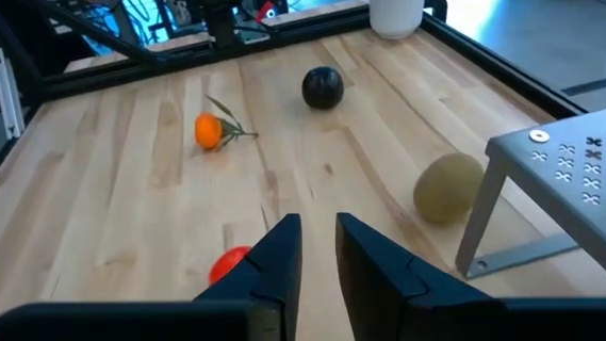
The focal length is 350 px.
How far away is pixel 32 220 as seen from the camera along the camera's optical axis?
39.5 centimetres

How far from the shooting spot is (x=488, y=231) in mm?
312

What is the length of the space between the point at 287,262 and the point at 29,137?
64.2cm

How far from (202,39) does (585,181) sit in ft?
2.342

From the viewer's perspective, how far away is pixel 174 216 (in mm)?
373

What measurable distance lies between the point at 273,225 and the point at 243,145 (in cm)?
14.4

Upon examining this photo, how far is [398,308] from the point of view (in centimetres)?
6.2

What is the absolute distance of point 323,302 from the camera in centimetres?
28.3

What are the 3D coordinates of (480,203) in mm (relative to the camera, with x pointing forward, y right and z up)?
(229, 115, -21)

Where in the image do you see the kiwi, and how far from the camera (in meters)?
(449, 189), 0.303 meters

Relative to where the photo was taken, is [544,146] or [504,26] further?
[504,26]

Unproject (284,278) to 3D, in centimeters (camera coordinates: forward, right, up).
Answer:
(6.6, -0.4, -2.1)

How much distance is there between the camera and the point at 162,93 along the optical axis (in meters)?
0.594

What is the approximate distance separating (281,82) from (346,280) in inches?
19.88

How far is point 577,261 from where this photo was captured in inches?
11.16

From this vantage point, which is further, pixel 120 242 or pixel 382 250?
pixel 120 242

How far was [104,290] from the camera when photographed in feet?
1.028
